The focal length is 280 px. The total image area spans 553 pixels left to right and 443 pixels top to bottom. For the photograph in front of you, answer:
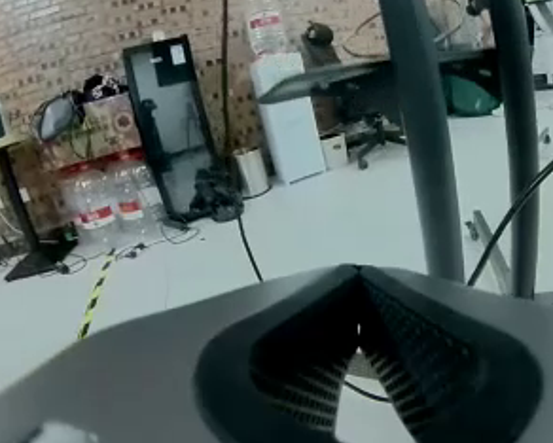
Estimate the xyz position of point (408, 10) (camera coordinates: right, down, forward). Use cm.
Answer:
(12.0, -19.9, 20.1)

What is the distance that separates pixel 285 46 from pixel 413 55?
1716 millimetres

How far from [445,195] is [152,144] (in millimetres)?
1626

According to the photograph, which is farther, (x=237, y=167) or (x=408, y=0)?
(x=237, y=167)

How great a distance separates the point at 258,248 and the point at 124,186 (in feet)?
2.941

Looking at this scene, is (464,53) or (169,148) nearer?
(464,53)

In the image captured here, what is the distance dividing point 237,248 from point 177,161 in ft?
2.240

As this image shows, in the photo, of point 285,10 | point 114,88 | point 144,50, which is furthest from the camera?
point 285,10

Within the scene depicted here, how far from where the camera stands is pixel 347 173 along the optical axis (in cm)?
181.7

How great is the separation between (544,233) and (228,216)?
1467 mm

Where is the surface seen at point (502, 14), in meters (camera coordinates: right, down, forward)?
(0.301, -0.267, 0.234)

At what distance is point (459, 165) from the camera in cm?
137.0

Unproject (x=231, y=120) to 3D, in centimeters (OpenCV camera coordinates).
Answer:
(-34.5, -71.3, 202.2)

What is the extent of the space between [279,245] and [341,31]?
185.0cm

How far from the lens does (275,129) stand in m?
1.769

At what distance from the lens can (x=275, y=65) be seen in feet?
5.340

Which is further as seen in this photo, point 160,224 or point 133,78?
point 160,224

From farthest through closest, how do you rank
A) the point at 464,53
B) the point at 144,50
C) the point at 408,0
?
the point at 144,50 → the point at 464,53 → the point at 408,0

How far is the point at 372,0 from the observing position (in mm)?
1897

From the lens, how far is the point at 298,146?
184.0 centimetres

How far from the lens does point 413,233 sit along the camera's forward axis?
1025mm

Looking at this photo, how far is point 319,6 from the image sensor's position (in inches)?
72.14

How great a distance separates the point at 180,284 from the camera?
1.199m
